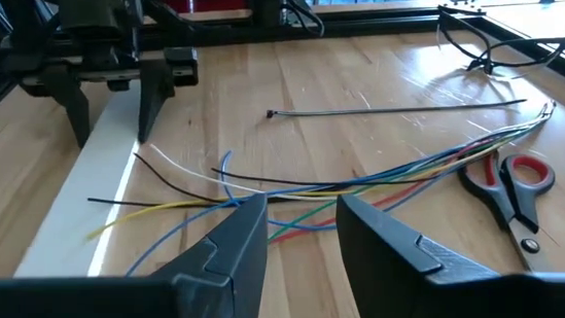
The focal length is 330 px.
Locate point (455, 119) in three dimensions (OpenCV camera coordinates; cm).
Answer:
(18.6, -4.2, 36.2)

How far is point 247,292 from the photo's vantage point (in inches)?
2.63

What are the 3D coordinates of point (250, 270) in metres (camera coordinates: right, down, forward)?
(-0.007, 0.023, 0.069)

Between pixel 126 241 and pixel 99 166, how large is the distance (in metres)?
0.101

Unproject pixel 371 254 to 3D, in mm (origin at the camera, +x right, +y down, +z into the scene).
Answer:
(21, 23, 80)

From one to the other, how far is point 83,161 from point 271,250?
208mm

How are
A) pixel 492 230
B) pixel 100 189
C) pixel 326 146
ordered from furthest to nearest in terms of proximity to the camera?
pixel 326 146, pixel 100 189, pixel 492 230

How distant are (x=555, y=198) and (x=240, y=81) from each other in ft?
1.137

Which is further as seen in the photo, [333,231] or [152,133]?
[152,133]

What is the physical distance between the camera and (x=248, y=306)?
0.227 ft

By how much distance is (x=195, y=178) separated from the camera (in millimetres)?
296

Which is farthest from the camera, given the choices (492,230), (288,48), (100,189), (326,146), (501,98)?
(288,48)

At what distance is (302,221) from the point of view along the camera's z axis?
0.849ft

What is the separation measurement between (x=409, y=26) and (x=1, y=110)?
60.3 cm

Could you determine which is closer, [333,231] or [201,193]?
[333,231]

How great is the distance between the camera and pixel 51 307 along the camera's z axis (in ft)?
0.114

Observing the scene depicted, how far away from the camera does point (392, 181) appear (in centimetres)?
29.0

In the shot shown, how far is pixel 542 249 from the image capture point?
9.31 inches

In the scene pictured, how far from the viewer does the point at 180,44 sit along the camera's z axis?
0.524 metres

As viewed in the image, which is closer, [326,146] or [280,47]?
[326,146]

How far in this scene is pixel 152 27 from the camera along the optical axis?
531mm

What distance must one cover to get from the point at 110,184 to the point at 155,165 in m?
0.042

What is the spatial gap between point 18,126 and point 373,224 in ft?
1.407
